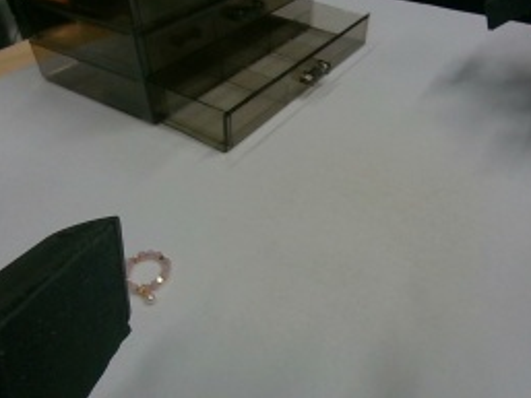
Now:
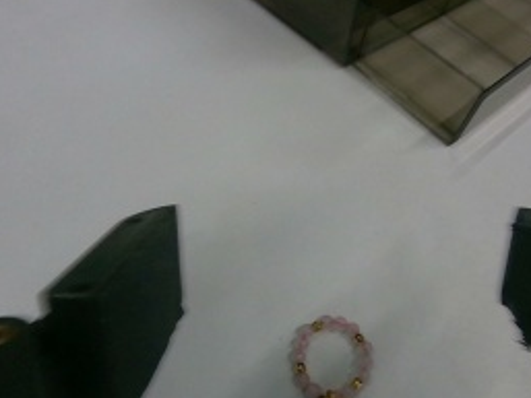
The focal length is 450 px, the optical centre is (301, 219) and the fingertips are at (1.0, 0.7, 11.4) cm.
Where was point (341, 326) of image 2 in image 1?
[151, 255]
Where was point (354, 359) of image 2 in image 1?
[159, 269]
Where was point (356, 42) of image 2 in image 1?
[159, 108]
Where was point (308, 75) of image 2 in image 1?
[132, 134]
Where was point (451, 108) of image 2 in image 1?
[219, 130]
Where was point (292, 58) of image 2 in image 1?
[121, 127]
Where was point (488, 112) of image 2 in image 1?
[251, 128]
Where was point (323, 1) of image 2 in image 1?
[129, 88]
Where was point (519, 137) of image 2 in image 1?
[274, 138]
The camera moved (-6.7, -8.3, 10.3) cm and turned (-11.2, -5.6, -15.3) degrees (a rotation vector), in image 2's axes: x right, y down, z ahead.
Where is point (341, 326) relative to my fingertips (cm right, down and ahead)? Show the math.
Same point in image 1: (151, 255)
Lens distortion: small
With the camera's turn undone = (151, 255) rotated by (11.2, 5.6, 15.3) degrees = (204, 133)
Disparity in y = 133 - 326 = -193 px
Pixels from centre = 133 - 219 = -86 px
Depth = (focal length · move down - pixels from centre · move ahead) / disparity = (450 · (-8.3) - (-86) · 10.3) / (-193) = (-3735 - (-885.8)) / (-193) = -2849.2 / (-193) = 14.8 cm
Right of the camera = (x - centre x) · depth / focal length = (341 - 301) · 14.8 / 450 = 1.3 cm
Down from the camera = (y - centre y) · depth / focal length = (326 - 219) · 14.8 / 450 = 3.5 cm
From the fingertips = (right, down, depth) - fingertips = (1.3, 3.5, 14.8) - (1.0, 0.7, 11.4) = (0.3, 2.8, 3.4) cm
Would closing now pinch that exact spot? no
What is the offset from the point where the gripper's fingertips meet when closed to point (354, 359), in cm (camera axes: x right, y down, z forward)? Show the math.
Same point in image 1: (159, 269)
Lens distortion: small
With the camera's turn undone = (159, 269) rotated by (11.2, 5.6, 15.3) degrees = (209, 149)
Disparity in y = 149 - 359 = -210 px
Pixels from centre = 149 - 219 = -70 px
Depth = (focal length · move down - pixels from centre · move ahead) / disparity = (450 · (-8.3) - (-70) · 10.3) / (-210) = (-3735 - (-721)) / (-210) = -3014 / (-210) = 14.4 cm
Right of the camera = (x - centre x) · depth / focal length = (354 - 301) · 14.4 / 450 = 1.7 cm
Down from the camera = (y - centre y) · depth / focal length = (359 - 219) · 14.4 / 450 = 4.5 cm
From the fingertips = (right, down, depth) - fingertips = (1.7, 4.5, 14.4) - (1.0, 0.7, 11.4) = (0.7, 3.8, 3.0) cm
Would closing now pinch that exact spot? no
